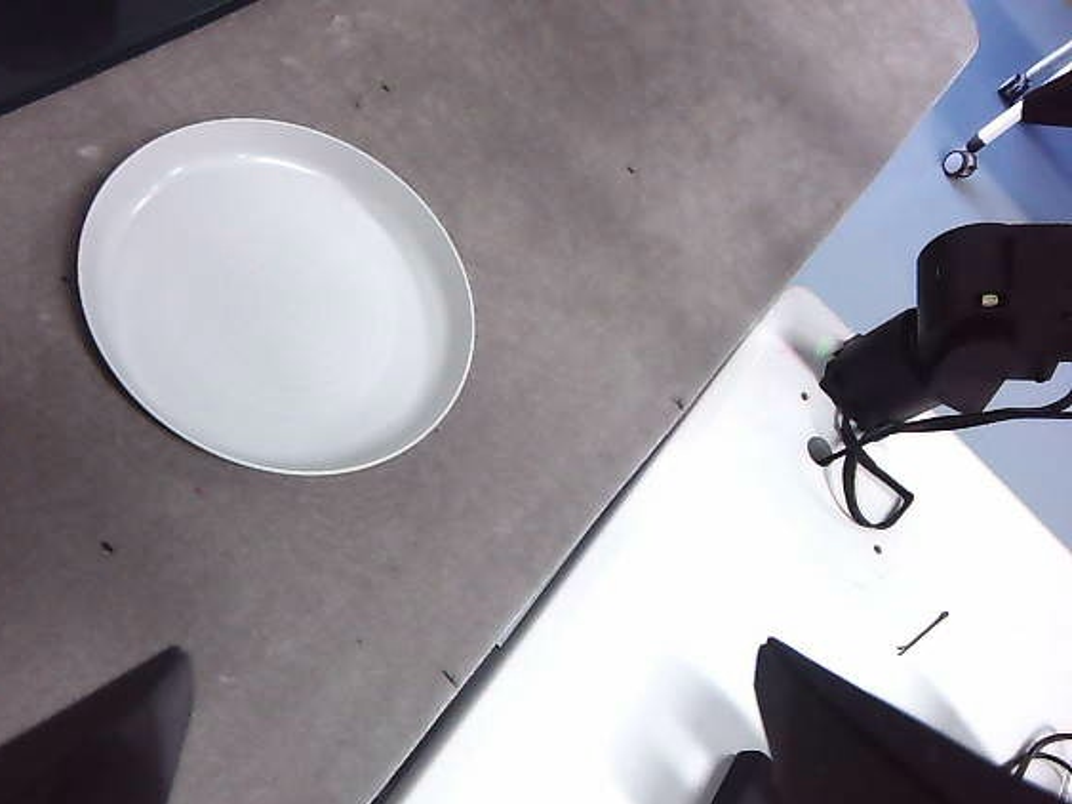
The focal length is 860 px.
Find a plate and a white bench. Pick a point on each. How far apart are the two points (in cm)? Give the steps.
Plate: at (277, 294), depth: about 42.2 cm
White bench: at (711, 688), depth: about 45.7 cm
Gap in the image plane: about 29.9 cm
Depth gap = 45.7 - 42.2 = 3.5 cm
Straight-line distance = sqrt(gap in the image plane^2 + depth gap^2) = sqrt(29.9^2 + 3.5^2) = 30.1 cm
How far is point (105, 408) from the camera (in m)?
0.374
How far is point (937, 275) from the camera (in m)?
0.481
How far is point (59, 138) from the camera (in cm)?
40.5
